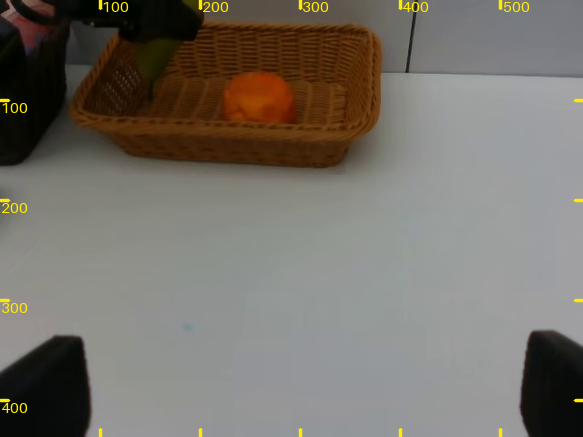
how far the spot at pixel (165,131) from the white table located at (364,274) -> Somewhere around 22.2 centimeters.
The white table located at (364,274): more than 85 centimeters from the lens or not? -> No
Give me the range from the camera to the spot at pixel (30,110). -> I'd estimate 55.8 centimeters.
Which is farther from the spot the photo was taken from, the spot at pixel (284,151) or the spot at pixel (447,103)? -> It's the spot at pixel (447,103).
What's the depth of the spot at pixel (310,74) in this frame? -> Its depth is about 64.0 centimeters.
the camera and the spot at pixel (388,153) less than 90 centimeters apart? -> Yes
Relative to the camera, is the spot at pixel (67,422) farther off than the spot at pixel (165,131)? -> No
